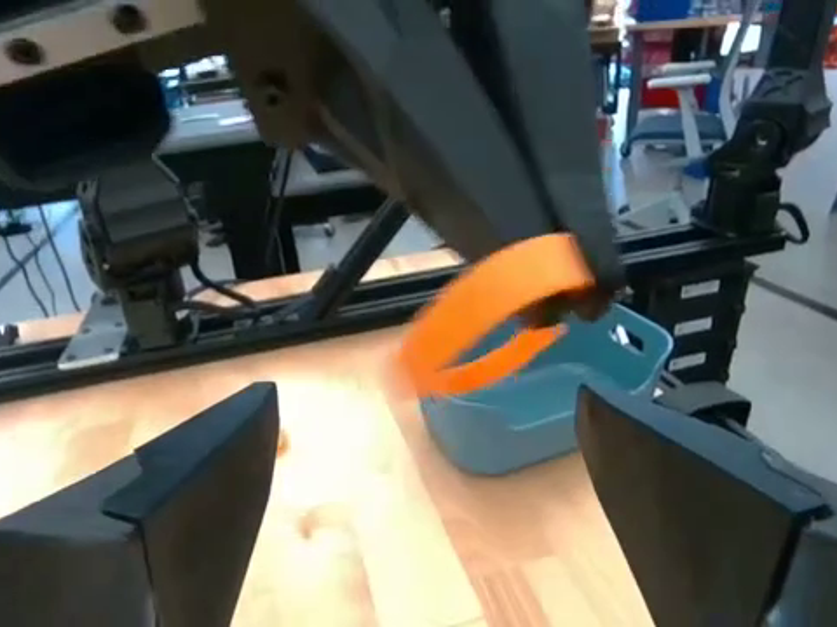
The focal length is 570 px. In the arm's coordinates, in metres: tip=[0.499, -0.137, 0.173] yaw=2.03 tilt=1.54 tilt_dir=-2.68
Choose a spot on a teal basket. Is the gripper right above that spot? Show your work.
Teal basket: pixel (501, 427)
Going straight down, the gripper lands at: (431, 417)
Offset right in the picture ≈ 0.044 m
Offset up in the picture ≈ 0.171 m
Picture right, in the arm's axes = (cos(yaw), sin(yaw)) = (cos(2.03), sin(2.03)) = (-0.443, 0.896)
Picture up, in the arm's axes = (-sin(yaw), cos(yaw)) = (-0.896, -0.443)
Move = offset right · picture right + offset up · picture up = 0.044 · (-0.443, 0.896) + 0.171 · (-0.896, -0.443) = (-0.173, -0.036) m
Goal = tip + move = (0.499, -0.137) + (-0.173, -0.036) = (0.326, -0.173) m
Distance to move = √((-0.173)² + (-0.036)²) = 0.177 m
Lined up (within 0.02 m)? 0.177 ≥ 0.02, so no
